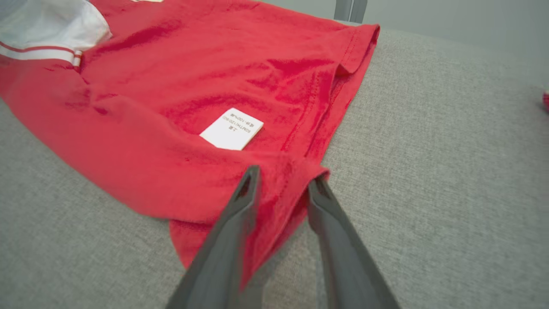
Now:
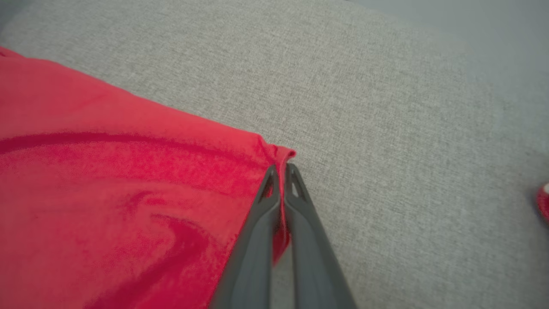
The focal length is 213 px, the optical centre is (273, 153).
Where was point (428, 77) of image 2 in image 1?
[447, 51]
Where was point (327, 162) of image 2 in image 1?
[394, 84]
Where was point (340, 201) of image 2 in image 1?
[408, 100]
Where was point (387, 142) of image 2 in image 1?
[430, 76]
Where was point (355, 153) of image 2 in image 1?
[411, 80]
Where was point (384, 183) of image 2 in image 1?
[435, 93]
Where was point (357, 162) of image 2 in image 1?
[414, 84]
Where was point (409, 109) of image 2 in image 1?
[440, 63]
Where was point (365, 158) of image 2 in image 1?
[418, 83]
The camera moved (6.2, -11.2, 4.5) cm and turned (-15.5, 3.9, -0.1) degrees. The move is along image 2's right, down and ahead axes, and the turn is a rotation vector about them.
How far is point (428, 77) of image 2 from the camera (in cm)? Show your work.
Same point in image 1: (447, 51)
Lens distortion: too large to triangulate
Estimated depth ≈ 15.1 cm
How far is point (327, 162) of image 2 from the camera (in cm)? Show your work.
Same point in image 1: (394, 84)
Lens distortion: small
With the camera's turn undone = (394, 84) rotated by (15.5, -3.9, 0.1) degrees = (390, 17)
Shift in y = 17 - 162 = -145 px
Pixels from centre = 17 - 153 = -136 px
Depth = (focal length * move down - pixels from centre * move ahead) / shift = (213 * (-11.2) - (-136) * 4.5) / (-145) = (-2385.6 - (-612)) / (-145) = -1773.6 / (-145) = 12.2 cm
